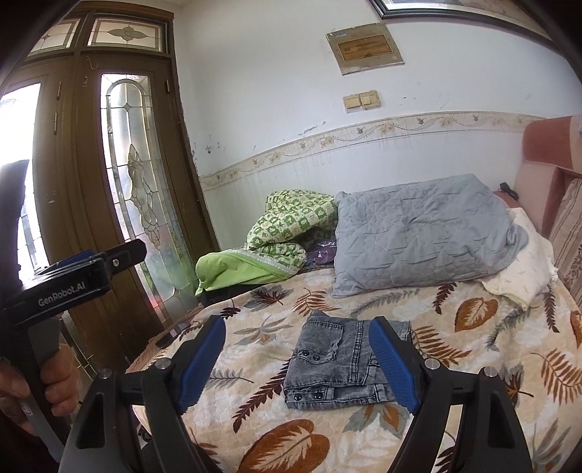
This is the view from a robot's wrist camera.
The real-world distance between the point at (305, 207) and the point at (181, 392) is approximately 84.9 centimetres.
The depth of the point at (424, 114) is 73.3 centimetres.
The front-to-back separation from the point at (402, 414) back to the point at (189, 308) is 91.1 centimetres.
